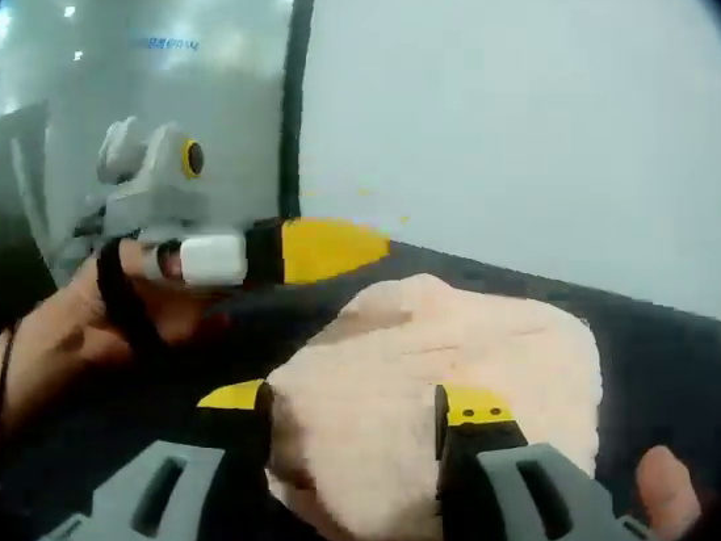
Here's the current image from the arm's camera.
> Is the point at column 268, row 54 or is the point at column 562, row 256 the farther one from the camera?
the point at column 268, row 54
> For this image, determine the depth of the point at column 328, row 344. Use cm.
about 14.6 cm
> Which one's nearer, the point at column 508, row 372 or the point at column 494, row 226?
the point at column 508, row 372
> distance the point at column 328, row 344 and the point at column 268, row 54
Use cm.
about 88.7 cm
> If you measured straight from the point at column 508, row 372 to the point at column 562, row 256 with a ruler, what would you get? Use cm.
about 37.7 cm
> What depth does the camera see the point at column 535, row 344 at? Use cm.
about 13.3 cm
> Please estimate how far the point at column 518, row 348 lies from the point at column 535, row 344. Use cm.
about 1.2 cm
